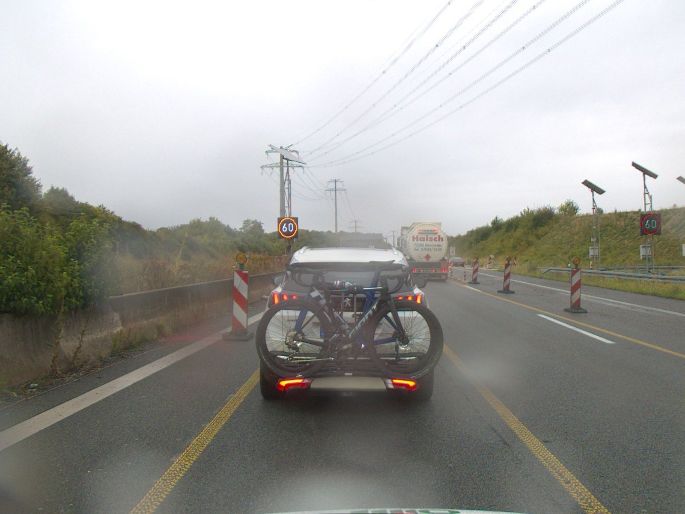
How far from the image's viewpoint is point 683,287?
94.0 feet

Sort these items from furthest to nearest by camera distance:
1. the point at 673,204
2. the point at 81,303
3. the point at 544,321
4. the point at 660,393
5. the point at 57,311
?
the point at 673,204
the point at 544,321
the point at 81,303
the point at 57,311
the point at 660,393

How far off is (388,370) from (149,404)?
264 cm

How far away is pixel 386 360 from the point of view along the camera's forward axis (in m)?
6.03

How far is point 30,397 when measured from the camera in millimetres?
7307

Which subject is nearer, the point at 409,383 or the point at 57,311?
the point at 409,383

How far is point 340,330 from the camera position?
6.48m

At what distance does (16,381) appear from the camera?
7522 millimetres

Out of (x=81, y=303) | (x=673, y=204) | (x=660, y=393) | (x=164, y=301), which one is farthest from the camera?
(x=673, y=204)

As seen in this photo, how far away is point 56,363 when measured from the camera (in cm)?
836

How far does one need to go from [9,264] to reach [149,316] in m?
4.54

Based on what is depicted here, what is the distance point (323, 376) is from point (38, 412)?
2.95m

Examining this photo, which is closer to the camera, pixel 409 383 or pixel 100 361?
pixel 409 383

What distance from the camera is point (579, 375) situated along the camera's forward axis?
876 centimetres

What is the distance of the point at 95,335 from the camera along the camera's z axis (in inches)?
396

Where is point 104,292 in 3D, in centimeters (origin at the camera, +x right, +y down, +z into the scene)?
(-338, 48, 997)

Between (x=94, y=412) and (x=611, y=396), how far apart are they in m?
5.42

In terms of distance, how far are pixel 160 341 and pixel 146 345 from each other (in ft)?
1.74

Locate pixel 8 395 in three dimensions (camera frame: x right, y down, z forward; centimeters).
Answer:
(-347, 138, 733)

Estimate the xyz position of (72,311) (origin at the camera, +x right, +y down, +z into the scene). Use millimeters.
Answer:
(-3607, 696, 9399)

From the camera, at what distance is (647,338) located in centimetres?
1285

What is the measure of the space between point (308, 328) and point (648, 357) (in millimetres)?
6293
